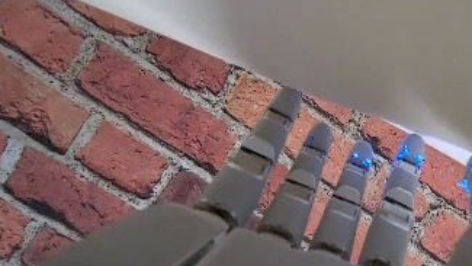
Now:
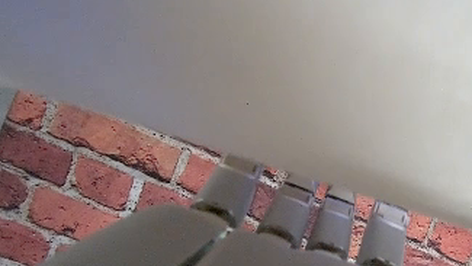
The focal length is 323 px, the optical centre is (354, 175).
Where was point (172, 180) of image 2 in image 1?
[68, 152]
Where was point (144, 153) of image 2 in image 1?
[31, 105]
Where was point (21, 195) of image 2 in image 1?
out of view
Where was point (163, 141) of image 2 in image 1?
[64, 95]
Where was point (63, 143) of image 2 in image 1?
out of view
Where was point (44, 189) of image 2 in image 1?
out of view
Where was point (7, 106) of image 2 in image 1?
out of view
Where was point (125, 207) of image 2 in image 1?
out of view
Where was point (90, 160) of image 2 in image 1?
out of view
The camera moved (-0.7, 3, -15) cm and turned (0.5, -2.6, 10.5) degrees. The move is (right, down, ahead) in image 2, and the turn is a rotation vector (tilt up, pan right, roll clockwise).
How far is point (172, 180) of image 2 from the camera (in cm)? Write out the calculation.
In image 1: (68, 152)
Lens distortion: small
Corrected for the turn = (68, 152) rotated by (-0.5, 2.6, -10.5) degrees = (94, 205)
Shift in x = 94 - 172 = -78 px
Pixels from centre = 94 - 354 = -260 px
Depth = (focal length * move right - pixels from centre * move ahead) / shift = (323 * (-0.7) - (-260) * (-15)) / (-78) = (-226.1 - 3900) / (-78) = -4126.1 / (-78) = 52.9 cm
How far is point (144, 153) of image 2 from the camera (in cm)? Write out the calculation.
In image 1: (31, 105)
Lens distortion: small
Corrected for the turn = (31, 105) rotated by (-0.5, 2.6, -10.5) degrees = (53, 167)
Shift in x = 53 - 144 = -91 px
Pixels from centre = 53 - 354 = -301 px
Depth = (focal length * move right - pixels from centre * move ahead) / shift = (323 * (-0.7) - (-301) * (-15)) / (-91) = (-226.1 - 4515) / (-91) = -4741.1 / (-91) = 52.1 cm
